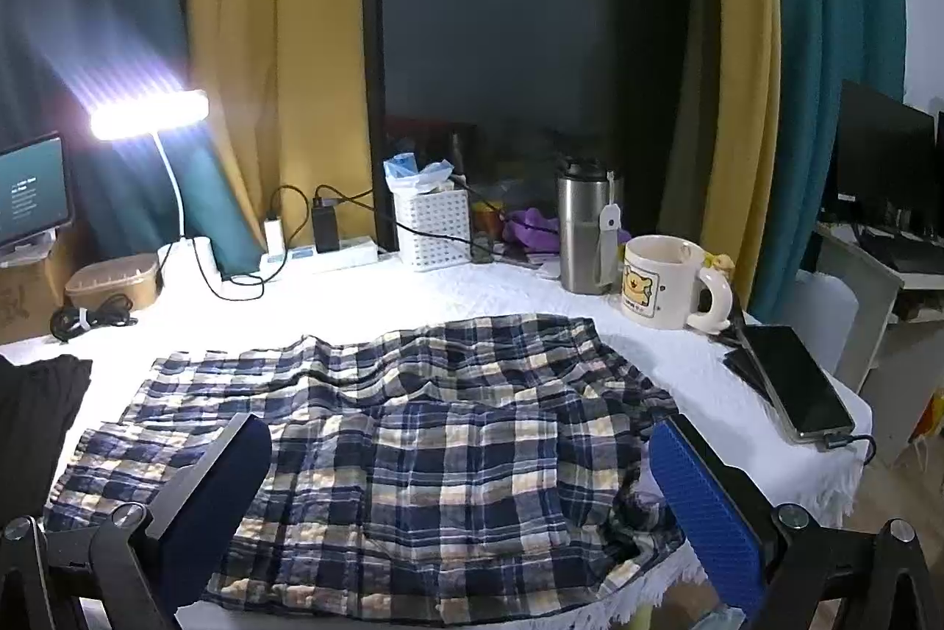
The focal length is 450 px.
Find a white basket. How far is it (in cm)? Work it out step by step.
Location: (442, 212)
Edges: (430, 194), (436, 268)
Size in the image = sqrt((436 - 430)^2 + (268 - 194)^2) = 74 px
True size: about 11.2 cm
Depth = focal length * true size / size in the image = 450 * 11.2 / 74 = 68.1 cm
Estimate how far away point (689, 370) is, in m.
0.41
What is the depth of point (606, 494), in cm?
24.6
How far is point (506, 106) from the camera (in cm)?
74.3
